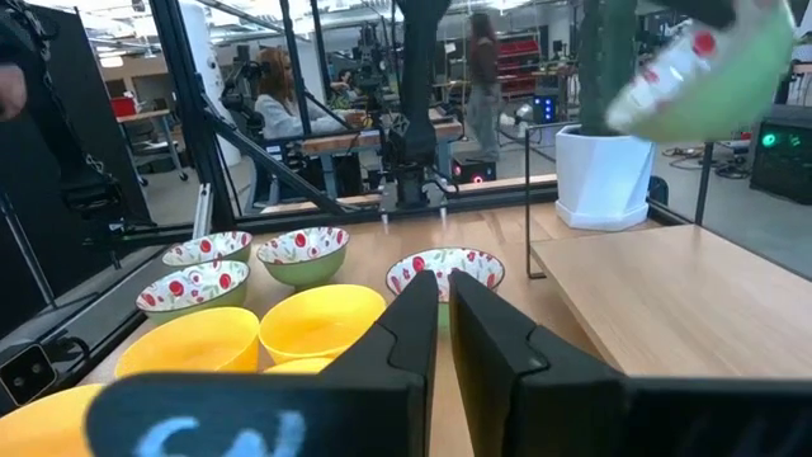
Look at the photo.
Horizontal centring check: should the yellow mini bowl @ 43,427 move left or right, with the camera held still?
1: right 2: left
1
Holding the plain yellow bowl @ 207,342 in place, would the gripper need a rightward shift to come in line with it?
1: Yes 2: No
2
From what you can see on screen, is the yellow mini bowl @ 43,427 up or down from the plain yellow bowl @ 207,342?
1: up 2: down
2
